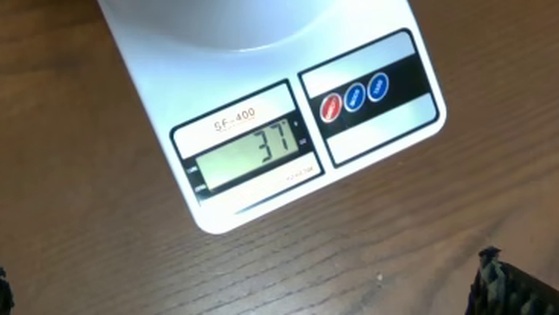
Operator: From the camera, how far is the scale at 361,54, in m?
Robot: Roughly 0.265m.
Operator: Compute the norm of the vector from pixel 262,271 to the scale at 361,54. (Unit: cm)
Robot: They're about 13.1cm apart.
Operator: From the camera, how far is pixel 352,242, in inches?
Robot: About 11.4in from the camera.
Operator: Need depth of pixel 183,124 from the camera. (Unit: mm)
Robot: The camera is 248mm from pixel 183,124.
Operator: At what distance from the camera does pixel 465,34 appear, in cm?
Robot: Estimated at 30.0cm.
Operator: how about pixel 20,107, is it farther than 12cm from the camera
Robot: yes
